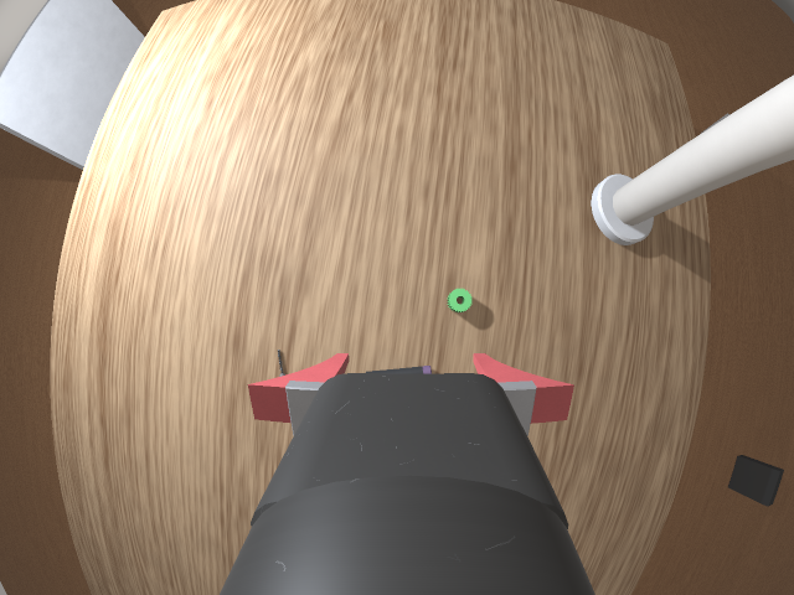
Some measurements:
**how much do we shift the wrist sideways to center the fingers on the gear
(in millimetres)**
54mm right

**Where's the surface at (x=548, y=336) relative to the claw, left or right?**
right

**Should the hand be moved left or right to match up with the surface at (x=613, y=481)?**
right

